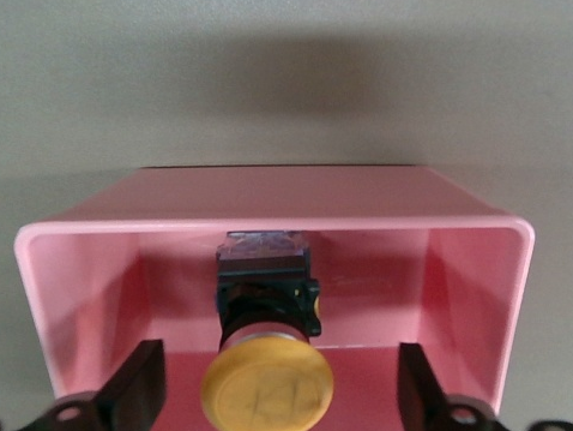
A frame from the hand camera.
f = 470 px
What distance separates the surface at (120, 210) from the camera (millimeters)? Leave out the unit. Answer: 139
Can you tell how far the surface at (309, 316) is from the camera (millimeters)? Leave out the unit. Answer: 171
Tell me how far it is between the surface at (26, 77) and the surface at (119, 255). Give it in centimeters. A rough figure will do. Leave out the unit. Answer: 8
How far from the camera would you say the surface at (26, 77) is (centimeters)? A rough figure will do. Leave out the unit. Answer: 18
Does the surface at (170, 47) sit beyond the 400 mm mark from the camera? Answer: No.
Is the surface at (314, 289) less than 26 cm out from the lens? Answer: Yes.
